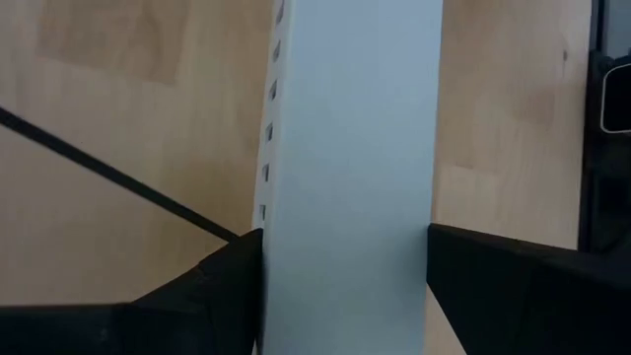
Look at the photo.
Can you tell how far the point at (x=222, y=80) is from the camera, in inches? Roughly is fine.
Close to 7 in.
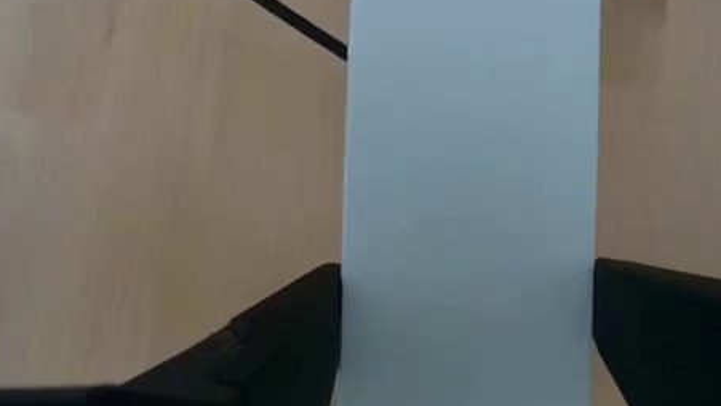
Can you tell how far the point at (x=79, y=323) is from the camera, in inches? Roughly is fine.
Close to 6 in.
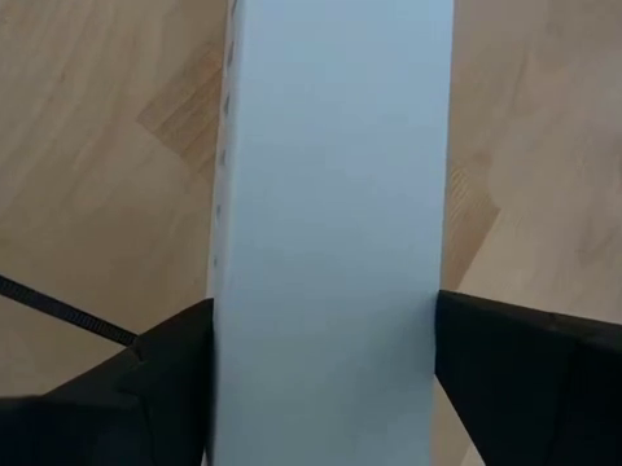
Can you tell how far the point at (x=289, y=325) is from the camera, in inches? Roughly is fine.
Close to 3 in.
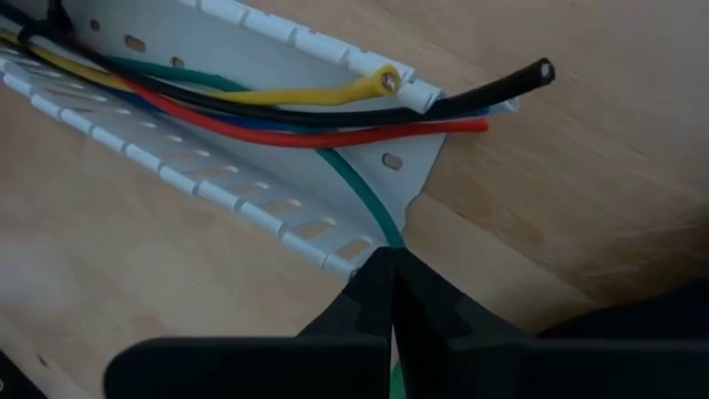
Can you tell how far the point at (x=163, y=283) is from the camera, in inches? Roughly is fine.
Close to 7 in.
